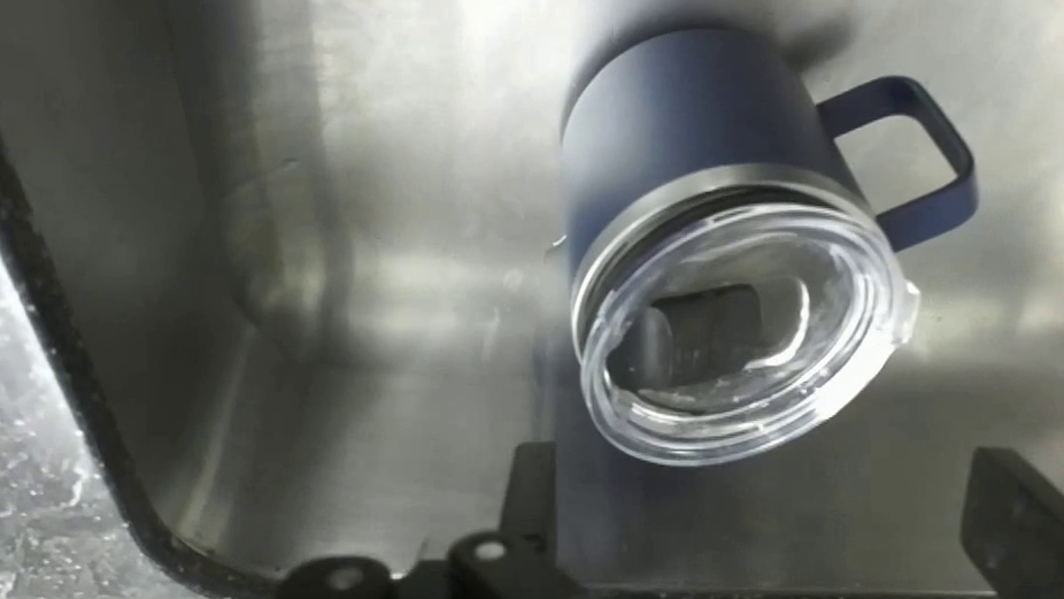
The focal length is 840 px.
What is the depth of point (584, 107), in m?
0.272
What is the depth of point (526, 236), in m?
0.325
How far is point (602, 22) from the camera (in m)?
0.269
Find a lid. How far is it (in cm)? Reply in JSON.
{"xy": [754, 320], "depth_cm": 23.4}
